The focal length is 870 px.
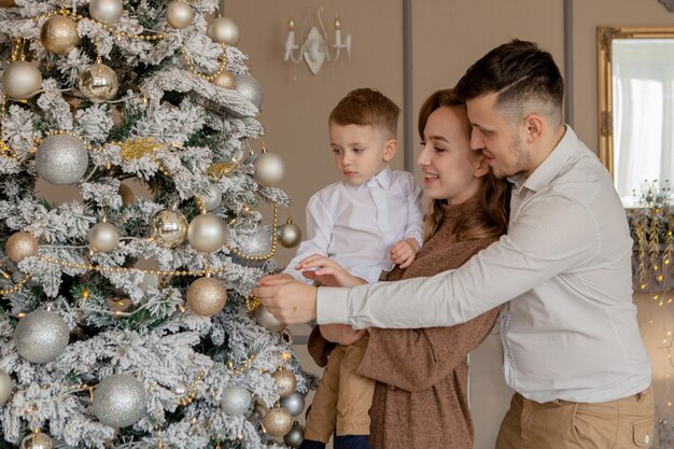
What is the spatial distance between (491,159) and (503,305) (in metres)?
0.34

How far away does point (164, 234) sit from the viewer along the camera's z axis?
1.69 metres

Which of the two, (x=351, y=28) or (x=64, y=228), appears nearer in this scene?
(x=64, y=228)

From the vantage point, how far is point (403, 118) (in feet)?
17.2

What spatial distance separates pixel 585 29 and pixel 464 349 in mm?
3858

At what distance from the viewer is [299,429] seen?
2186 mm

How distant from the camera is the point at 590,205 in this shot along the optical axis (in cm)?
186

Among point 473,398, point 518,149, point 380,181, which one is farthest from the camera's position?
point 473,398

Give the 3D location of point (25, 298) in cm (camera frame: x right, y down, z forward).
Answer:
(-62, 15, 174)

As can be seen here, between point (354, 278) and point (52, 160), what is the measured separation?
2.63 feet

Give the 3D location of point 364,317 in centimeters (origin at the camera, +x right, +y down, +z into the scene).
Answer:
(6, 20, 191)

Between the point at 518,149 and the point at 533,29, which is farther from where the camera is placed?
the point at 533,29

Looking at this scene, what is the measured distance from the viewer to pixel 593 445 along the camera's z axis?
1.91 metres

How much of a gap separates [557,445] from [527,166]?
628 mm

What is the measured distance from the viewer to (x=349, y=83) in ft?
17.2

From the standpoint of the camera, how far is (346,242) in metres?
2.34

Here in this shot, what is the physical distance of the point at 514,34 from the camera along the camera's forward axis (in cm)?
529

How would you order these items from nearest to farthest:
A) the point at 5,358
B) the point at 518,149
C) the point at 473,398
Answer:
1. the point at 5,358
2. the point at 518,149
3. the point at 473,398

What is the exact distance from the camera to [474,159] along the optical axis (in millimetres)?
2109

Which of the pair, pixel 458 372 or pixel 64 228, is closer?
pixel 64 228

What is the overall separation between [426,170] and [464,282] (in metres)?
0.37

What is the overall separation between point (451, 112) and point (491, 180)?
0.19m

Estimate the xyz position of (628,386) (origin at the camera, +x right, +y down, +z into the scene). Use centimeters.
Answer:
(65, 36, 194)
